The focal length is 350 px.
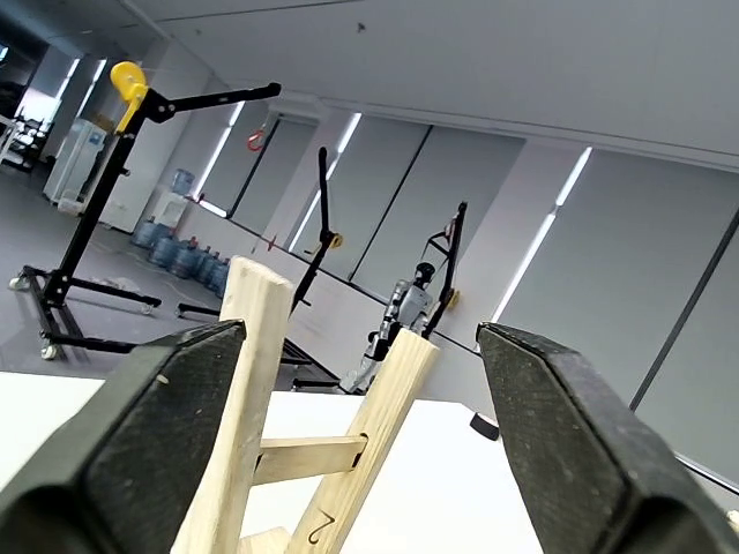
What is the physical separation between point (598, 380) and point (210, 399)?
0.267 feet

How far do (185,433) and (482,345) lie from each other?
7.7 cm

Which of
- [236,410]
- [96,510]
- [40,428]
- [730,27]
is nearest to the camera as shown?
[96,510]

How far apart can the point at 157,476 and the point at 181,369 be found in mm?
19

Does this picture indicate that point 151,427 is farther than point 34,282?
No

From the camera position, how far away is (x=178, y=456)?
6.8 cm

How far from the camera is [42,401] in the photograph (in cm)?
35.3

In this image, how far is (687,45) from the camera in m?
1.55

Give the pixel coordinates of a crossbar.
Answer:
(303,456)

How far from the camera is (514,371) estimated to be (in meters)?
0.08

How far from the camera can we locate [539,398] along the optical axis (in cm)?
6.9

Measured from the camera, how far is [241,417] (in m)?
0.13

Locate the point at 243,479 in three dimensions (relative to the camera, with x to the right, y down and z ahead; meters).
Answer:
(-0.047, 0.065, 0.130)

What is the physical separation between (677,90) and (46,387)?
264.8 cm

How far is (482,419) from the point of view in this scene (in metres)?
1.06

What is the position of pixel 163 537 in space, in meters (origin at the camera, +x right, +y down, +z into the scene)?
(-0.037, 0.042, 0.063)

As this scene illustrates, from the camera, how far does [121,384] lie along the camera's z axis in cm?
6.1

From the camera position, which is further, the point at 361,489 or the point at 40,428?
the point at 40,428
